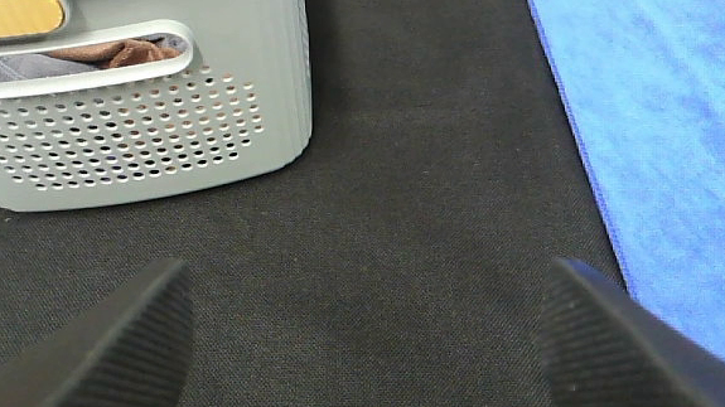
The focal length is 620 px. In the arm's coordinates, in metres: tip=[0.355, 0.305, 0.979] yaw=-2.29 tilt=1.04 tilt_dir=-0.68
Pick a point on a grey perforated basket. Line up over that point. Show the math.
Grey perforated basket: at (158, 106)
Going straight down, the gripper lands: below the picture
Error right in the picture ≈ -0.128 m
Error up in the picture ≈ 0.193 m
Picture right, in the arm's axes = (cos(yaw), sin(yaw)) = (cos(-2.29), sin(-2.29)) = (-0.659, -0.752)
Picture up, in the arm's axes = (-sin(yaw), cos(yaw)) = (0.752, -0.659)
Move = error right × picture right + error up × picture up = -0.128 × (-0.659, -0.752) + 0.193 × (0.752, -0.659) = (0.229, -0.031) m
New position = tip + move = (0.355, 0.305) + (0.229, -0.031) = (0.584, 0.274) m
Distance to move = √(0.229² + (-0.031)²) = 0.231 m
Lined up before the move (within 0.02 m)? 0.231 ≥ 0.02, so no
